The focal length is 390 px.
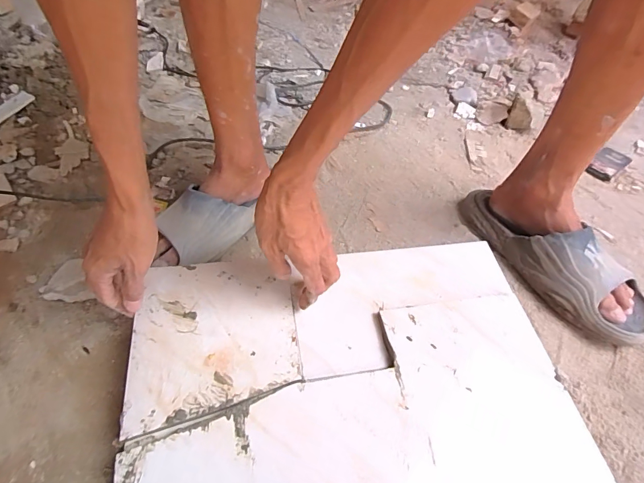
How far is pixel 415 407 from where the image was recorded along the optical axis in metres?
0.443

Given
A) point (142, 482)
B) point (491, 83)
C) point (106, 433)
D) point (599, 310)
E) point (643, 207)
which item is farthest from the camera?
point (491, 83)

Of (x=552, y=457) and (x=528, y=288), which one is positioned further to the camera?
(x=528, y=288)

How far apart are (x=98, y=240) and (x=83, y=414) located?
22.2 cm

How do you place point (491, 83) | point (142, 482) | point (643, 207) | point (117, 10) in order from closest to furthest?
point (117, 10) → point (142, 482) → point (643, 207) → point (491, 83)

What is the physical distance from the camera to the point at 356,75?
299 mm

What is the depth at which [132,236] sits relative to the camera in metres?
0.384

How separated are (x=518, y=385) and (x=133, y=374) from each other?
0.444 meters

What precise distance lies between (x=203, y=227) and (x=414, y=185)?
0.404m

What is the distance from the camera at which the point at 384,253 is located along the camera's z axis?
1.866 feet

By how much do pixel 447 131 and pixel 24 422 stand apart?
2.993ft

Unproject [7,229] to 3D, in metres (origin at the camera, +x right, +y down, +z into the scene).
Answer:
(-0.551, -0.021, 0.631)

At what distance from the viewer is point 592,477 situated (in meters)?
0.426

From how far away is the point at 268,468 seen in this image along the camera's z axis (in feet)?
1.273

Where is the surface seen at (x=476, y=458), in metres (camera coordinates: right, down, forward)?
(0.161, 0.228, 0.425)

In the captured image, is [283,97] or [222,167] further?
[283,97]

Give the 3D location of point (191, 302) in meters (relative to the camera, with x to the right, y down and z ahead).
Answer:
(-0.168, 0.078, 0.483)

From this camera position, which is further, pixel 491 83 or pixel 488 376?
pixel 491 83

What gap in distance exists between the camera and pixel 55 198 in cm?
68.9

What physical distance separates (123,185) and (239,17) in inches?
9.32

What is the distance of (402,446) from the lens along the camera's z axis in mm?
420

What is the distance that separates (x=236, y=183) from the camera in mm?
587

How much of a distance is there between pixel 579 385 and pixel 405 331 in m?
0.229
